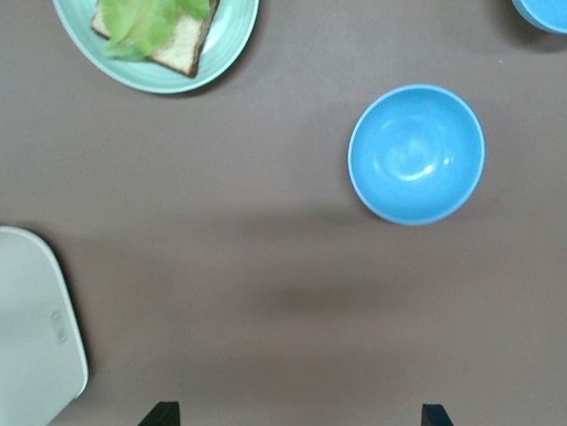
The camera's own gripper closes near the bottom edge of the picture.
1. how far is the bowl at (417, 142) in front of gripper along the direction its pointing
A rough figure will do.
11 in.
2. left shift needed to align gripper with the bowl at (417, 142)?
No.
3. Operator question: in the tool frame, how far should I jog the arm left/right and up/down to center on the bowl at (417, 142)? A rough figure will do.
4 in to the right, then 6 in up.
